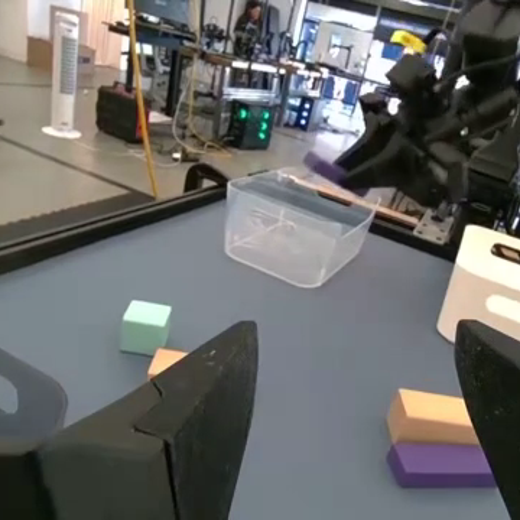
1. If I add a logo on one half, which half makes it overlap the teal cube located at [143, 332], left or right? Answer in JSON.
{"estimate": "left"}
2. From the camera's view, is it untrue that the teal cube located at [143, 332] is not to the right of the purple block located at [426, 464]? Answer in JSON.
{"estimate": "no"}
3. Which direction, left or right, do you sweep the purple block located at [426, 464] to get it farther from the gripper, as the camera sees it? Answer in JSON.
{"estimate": "right"}
